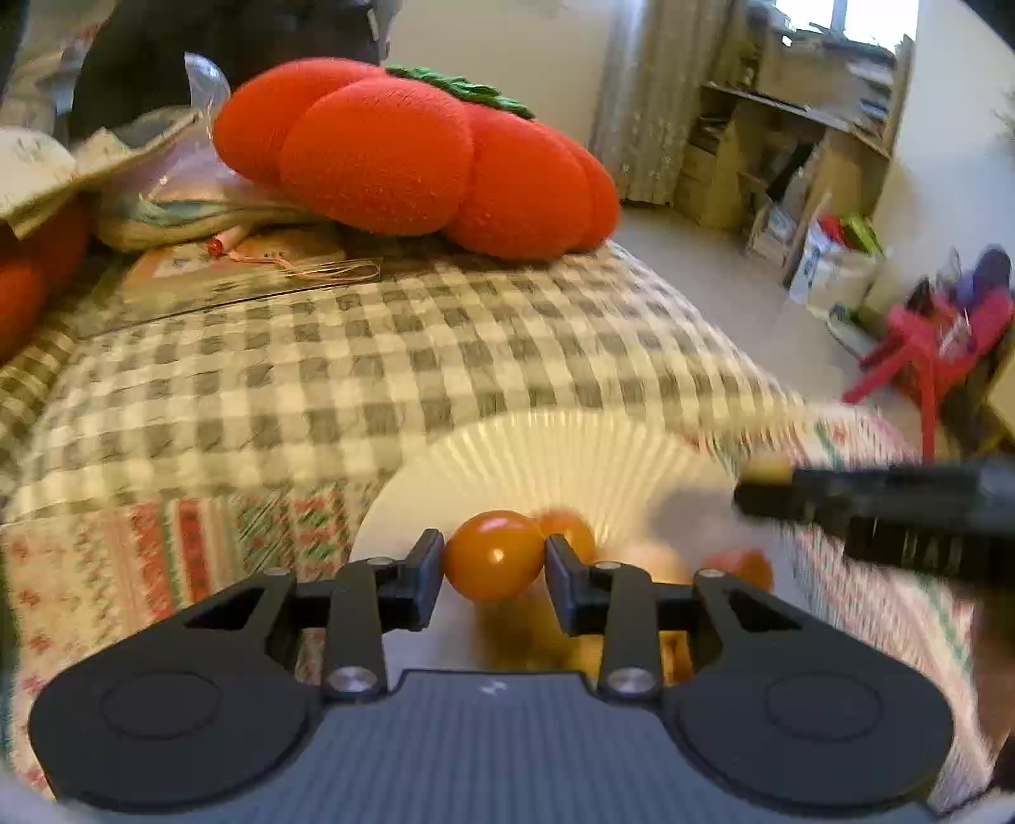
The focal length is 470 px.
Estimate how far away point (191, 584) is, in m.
0.188
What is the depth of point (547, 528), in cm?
20.2
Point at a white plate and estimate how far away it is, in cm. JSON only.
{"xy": [639, 485], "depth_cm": 23.5}
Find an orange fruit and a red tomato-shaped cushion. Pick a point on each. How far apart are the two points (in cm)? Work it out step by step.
Orange fruit: pixel (495, 553), depth: about 13.3 cm
Red tomato-shaped cushion: pixel (379, 156), depth: about 23.2 cm
Difference across the image: about 20.5 cm
Depth difference = 23.2 - 13.3 = 9.9 cm
Straight-line distance = sqrt(difference across the image^2 + depth difference^2) = sqrt(20.5^2 + 9.9^2) = 22.8 cm
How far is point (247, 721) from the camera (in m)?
0.046
